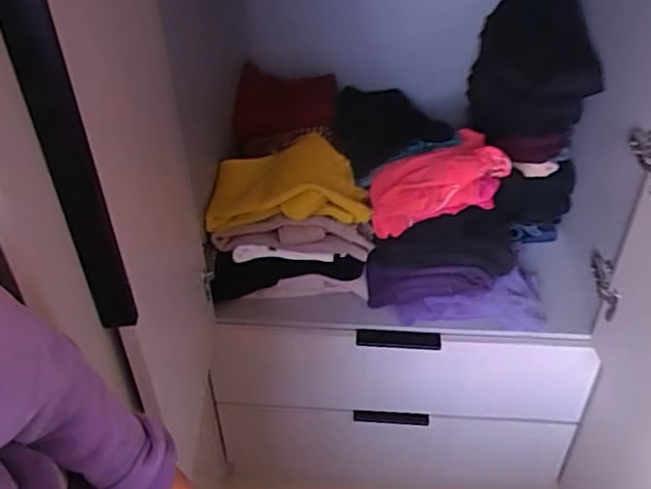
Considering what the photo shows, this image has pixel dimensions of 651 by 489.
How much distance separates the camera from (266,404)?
1.25m

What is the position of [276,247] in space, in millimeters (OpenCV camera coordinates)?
(-87, 6, 1094)

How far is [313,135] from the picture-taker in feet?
3.91

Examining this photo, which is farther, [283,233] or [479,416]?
[479,416]

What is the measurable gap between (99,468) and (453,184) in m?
0.72

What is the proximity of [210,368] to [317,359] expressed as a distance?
22.1cm

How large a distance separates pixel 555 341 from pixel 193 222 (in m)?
0.68

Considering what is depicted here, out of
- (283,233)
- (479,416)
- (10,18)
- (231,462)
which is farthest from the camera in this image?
(231,462)

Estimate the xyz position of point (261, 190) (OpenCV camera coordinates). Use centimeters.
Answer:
(-11.3, -9.4, 107.4)

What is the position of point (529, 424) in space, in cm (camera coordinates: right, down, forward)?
(40.9, 36.1, 122.4)

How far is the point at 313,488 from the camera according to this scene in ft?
4.63

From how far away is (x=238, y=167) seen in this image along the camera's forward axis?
1.11 metres

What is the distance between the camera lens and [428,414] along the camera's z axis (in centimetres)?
123.6

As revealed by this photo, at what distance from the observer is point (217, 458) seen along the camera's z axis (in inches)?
53.41

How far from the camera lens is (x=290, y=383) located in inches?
47.55

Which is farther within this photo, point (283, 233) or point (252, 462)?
point (252, 462)

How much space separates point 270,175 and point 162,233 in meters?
0.21

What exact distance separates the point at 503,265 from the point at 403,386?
1.049ft

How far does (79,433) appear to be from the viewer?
0.40m

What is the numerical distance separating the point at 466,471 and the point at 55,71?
1.18 meters

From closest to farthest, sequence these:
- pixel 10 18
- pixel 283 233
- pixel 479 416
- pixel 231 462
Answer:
1. pixel 10 18
2. pixel 283 233
3. pixel 479 416
4. pixel 231 462

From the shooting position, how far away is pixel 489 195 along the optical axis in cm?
99.9

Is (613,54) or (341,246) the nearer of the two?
(341,246)
